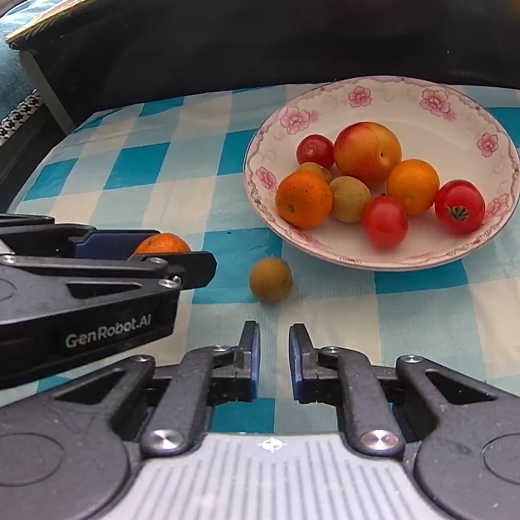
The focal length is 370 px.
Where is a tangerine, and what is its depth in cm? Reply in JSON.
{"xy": [305, 199], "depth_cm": 19.8}
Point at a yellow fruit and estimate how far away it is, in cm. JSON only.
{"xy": [269, 278], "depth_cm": 19.8}
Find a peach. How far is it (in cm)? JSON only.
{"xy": [367, 150], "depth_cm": 21.0}
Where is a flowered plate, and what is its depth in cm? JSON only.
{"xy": [438, 125], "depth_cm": 24.9}
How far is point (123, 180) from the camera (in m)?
0.308
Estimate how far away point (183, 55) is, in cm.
32.5
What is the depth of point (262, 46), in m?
0.304
